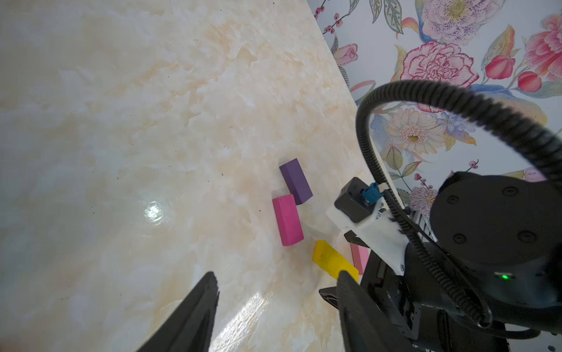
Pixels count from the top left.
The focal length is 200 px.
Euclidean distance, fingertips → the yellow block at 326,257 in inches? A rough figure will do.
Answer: 8
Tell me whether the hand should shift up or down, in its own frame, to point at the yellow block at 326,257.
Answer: down
